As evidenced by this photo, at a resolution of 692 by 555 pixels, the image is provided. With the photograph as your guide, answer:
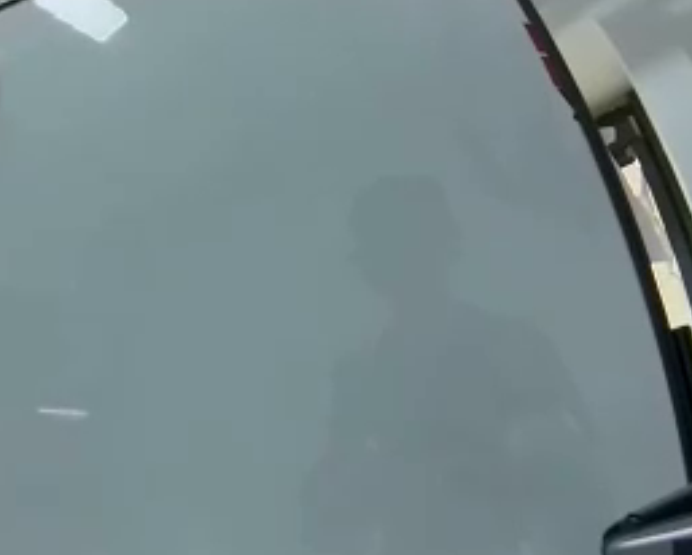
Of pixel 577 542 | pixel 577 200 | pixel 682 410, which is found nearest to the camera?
pixel 577 542

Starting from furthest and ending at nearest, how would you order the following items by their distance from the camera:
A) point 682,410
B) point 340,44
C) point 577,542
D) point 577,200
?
point 340,44
point 577,200
point 682,410
point 577,542

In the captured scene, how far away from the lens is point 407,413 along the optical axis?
0.264 metres

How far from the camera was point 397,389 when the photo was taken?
0.889ft

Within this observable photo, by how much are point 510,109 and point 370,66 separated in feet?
0.472

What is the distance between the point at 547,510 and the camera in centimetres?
24.0

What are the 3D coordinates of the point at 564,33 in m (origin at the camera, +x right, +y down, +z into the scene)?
(0.420, -0.521, 0.736)

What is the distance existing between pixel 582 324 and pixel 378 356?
0.174 metres

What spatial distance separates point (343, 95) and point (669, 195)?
0.799 meters

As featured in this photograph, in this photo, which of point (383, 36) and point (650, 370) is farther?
point (383, 36)

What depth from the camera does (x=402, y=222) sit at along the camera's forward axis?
326mm

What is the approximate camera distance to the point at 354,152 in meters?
0.351

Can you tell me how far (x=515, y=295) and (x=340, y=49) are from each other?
11.73 inches

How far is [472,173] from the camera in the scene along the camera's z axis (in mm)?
352

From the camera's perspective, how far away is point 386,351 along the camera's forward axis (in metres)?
0.282

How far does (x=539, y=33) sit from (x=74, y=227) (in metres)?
0.537

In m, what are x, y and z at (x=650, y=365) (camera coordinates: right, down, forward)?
(0.262, 0.065, 0.287)

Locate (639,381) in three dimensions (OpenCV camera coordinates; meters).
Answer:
(0.246, 0.078, 0.281)

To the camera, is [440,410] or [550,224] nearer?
[440,410]

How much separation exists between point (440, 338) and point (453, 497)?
0.115m

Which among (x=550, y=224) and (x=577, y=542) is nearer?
(x=577, y=542)

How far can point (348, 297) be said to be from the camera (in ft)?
0.972

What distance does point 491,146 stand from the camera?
367mm
